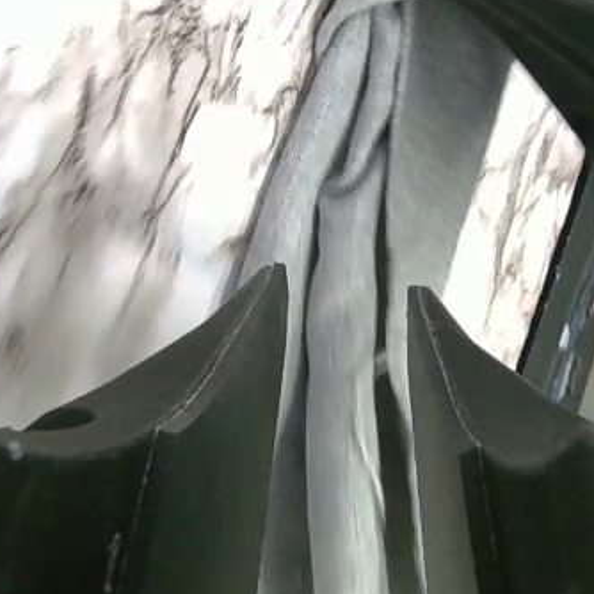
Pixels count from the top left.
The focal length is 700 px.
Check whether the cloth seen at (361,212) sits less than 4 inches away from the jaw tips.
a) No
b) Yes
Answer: b
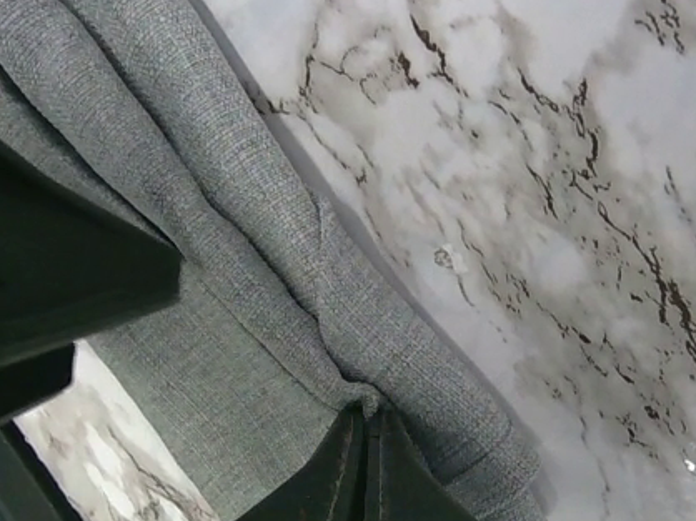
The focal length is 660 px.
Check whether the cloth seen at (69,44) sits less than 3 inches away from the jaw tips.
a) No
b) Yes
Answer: a
